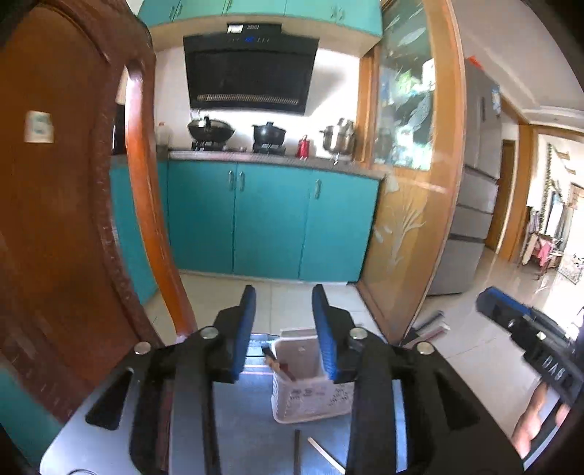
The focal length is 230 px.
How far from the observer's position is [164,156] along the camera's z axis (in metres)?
1.044

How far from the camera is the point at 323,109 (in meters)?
1.508

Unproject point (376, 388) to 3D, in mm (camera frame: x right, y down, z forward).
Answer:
(27, 44, 49)

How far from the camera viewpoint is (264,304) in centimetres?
119.7

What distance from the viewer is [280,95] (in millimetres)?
1358

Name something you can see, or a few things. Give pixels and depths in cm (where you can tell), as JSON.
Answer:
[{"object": "white slotted utensil basket", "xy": [310, 384], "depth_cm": 21.1}, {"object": "glass door panel", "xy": [409, 219]}, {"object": "reddish chopstick", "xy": [283, 365]}]

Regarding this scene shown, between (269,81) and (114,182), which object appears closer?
(114,182)

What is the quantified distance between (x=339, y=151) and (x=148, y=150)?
4.904 ft

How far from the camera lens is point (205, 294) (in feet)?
3.866

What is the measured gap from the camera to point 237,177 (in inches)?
45.53

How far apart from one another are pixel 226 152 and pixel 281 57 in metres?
0.766

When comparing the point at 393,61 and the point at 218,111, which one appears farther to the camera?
the point at 218,111

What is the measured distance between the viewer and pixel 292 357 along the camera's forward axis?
0.253m

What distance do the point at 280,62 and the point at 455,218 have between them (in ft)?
5.091

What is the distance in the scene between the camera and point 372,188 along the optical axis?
1.240 meters

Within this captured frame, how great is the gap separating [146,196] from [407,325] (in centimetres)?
110.9

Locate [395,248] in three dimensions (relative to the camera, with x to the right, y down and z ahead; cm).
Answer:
(60.8, 6.7, 107.9)

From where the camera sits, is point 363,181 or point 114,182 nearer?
point 114,182
